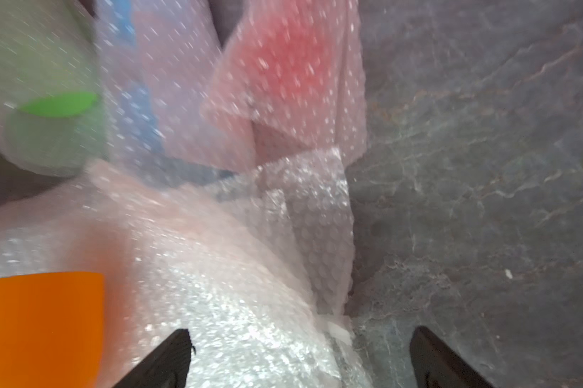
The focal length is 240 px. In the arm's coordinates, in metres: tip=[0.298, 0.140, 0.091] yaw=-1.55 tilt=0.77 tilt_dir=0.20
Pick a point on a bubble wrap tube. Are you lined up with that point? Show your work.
Bubble wrap tube: pixel (27, 49)
Where the gripper would land if lowered vertically: (318, 317)
Offset right in the picture: about -0.211 m
Offset up in the picture: about 0.180 m
Picture right, in the arm's axes = (cos(yaw), sin(yaw)) = (cos(-1.55), sin(-1.55)) = (0.021, -1.000)
Picture up, in the arm's axes = (-sin(yaw), cos(yaw)) = (1.000, 0.021)
Move = offset right * picture right + offset up * picture up = -0.211 * (0.021, -1.000) + 0.180 * (1.000, 0.021) = (0.176, 0.215) m
Target = tip + move = (0.298, 0.140) + (0.176, 0.215) = (0.474, 0.355) m
Distance to move = sqrt(0.176^2 + 0.215^2) = 0.278 m
Lined up (within 0.02 m)? 0.278 >= 0.02, so no
